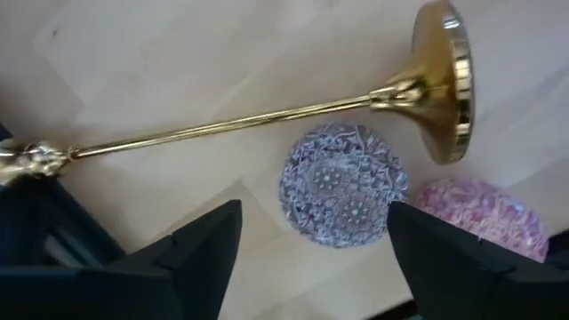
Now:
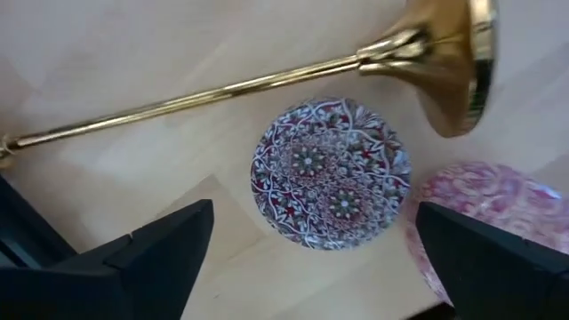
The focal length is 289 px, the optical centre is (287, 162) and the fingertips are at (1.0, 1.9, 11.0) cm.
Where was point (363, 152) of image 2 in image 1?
[371, 172]
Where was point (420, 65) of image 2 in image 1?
[418, 106]
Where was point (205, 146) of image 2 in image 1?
[234, 158]
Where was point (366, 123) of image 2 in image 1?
[375, 150]
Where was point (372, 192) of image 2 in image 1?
[378, 203]
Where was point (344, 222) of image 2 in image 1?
[354, 227]
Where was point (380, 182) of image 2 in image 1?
[384, 196]
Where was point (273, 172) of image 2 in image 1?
[298, 186]
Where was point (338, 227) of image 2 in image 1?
[349, 230]
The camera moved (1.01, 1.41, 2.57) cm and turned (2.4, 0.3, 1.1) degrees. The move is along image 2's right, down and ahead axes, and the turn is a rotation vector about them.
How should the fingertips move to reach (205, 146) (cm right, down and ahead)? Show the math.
In image 1: (234, 158)
Lens distortion: small
Without the rotation = (234, 158) rotated by (-2.4, -0.3, -1.1) degrees = (232, 171)
Disparity in x = 232 − 205 = 27 px
Pixels from centre = 232 − 287 = -55 px
Depth = (focal length × move right − pixels from centre × move ahead) ÷ disparity = (289 × 1.01 − (-55) × 2.57) ÷ 27 = (291.89 − (-141.35)) ÷ 27 = 433.24 ÷ 27 = 16.0 cm
Right of the camera = (x − centre x) × depth ÷ focal length = (205 − 287) × 16.0 ÷ 289 = -4.5 cm
Down from the camera = (y − centre y) × depth ÷ focal length = (146 − 162) × 16.0 ÷ 289 = -0.9 cm
Offset = (right, down, depth) − fingertips = (-4.5, -0.9, 16.0) − (1.0, 1.9, 11.0) = (-5.5, -2.8, 5.0) cm
Is that point where the fingertips would close? no
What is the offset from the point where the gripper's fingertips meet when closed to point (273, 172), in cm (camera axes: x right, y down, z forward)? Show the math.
In image 1: (298, 186)
Lens distortion: small
Without the rotation = (298, 186) rotated by (-2.4, -0.3, -1.1) degrees = (297, 198)
Disparity in y = 198 − 172 = 26 px
Pixels from centre = 198 − 162 = 36 px
Depth = (focal length × move down − pixels from centre × move ahead) ÷ disparity = (289 × 1.41 − 36 × 2.57) ÷ 26 = (407.49 − 92.52) ÷ 26 = 314.97 ÷ 26 = 12.1 cm
Right of the camera = (x − centre x) × depth ÷ focal length = (273 − 287) × 12.1 ÷ 289 = -0.6 cm
Down from the camera = (y − centre y) × depth ÷ focal length = (172 − 162) × 12.1 ÷ 289 = 0.4 cm
Offset = (right, down, depth) − fingertips = (-0.6, 0.4, 12.1) − (1.0, 1.9, 11.0) = (-1.6, -1.5, 1.1) cm
Is that point where the fingertips would close? no
